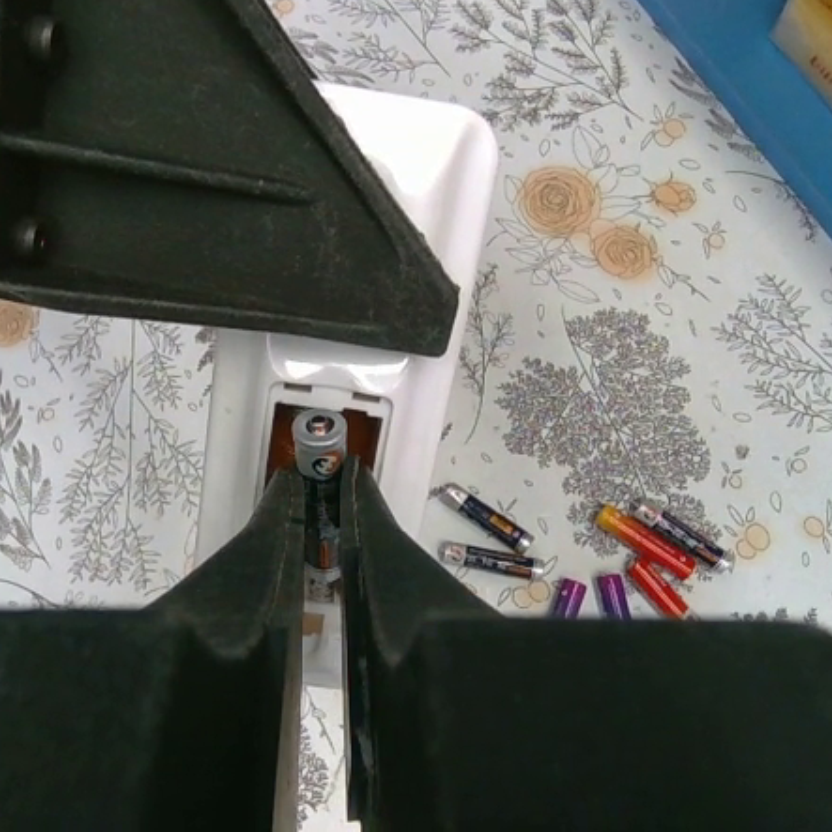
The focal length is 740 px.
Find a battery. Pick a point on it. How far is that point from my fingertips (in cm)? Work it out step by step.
Where the fingertips would meet: at (326, 484), depth ≈ 14.9 cm
Battery: at (318, 429), depth ≈ 14.4 cm
Ahead = object depth - fingertip depth = 14.4 - 14.9 = -0.5 cm
Right of the fingertips ≈ -0.2 cm
Down from the fingertips ≈ -1.1 cm
Straight-line distance = √(ahead² + right² + down²) = √((-0.5)² + (-0.2)² + (-1.1)²) = 1.2 cm
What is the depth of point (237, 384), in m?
0.146
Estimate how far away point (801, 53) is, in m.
0.348
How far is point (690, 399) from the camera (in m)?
0.331
